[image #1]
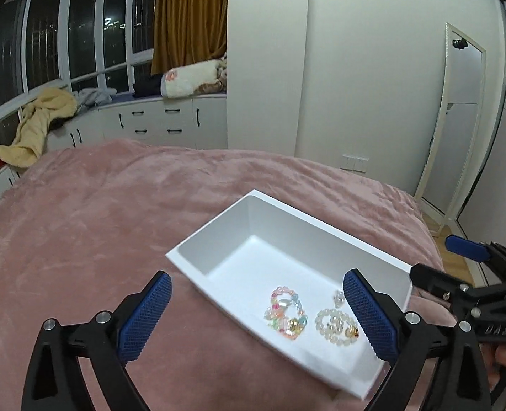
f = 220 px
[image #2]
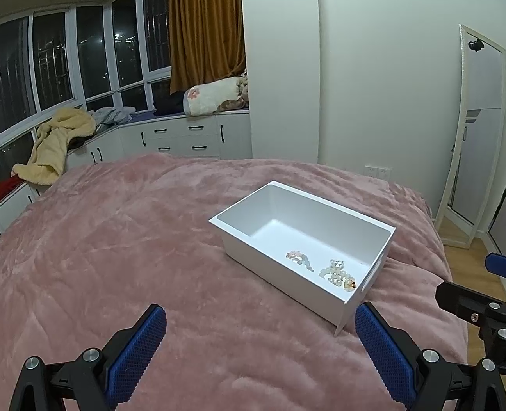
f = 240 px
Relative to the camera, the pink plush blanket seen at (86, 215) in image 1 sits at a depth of 41.9 cm.
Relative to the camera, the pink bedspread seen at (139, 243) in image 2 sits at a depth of 52.8 cm.
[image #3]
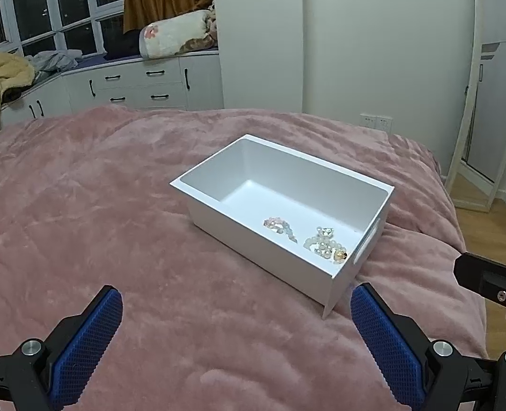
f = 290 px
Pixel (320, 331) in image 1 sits 26.7 cm from the camera.
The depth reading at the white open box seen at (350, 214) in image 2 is 40.7 cm.
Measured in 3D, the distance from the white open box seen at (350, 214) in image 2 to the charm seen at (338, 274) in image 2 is 11.5 cm.
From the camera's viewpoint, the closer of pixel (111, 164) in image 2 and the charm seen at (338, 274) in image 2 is the charm seen at (338, 274) in image 2.
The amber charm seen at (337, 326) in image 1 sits 27.0 cm from the camera.
